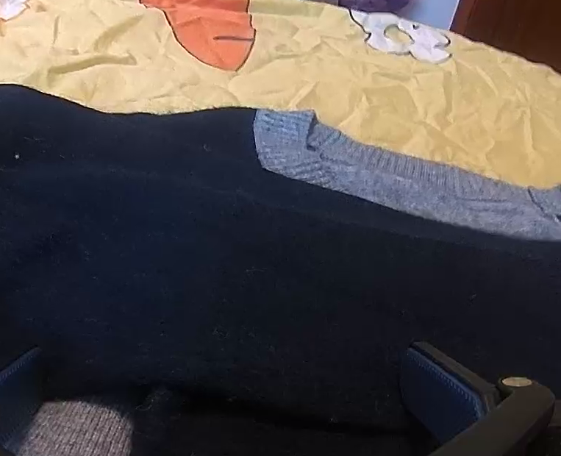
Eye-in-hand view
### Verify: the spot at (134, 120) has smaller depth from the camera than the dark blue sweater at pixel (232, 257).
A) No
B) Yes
A

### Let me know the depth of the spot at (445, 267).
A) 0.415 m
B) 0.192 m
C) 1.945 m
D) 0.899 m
B

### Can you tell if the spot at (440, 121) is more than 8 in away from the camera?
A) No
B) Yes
B

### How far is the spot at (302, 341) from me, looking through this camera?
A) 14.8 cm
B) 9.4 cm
A

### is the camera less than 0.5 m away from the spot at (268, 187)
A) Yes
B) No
A

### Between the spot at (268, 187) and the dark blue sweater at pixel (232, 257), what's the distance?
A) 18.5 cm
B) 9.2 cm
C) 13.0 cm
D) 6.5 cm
D

